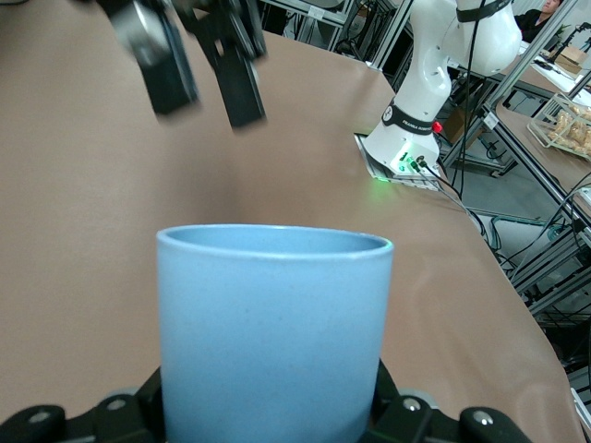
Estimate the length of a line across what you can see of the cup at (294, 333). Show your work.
Physical size ≈ 6.8 cm
Opposite edges: (160, 333), (382, 333)
Size in pixels = 382 − 160 = 222 px
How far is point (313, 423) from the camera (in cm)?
9.9
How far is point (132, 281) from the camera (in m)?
0.493
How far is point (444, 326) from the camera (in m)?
0.629
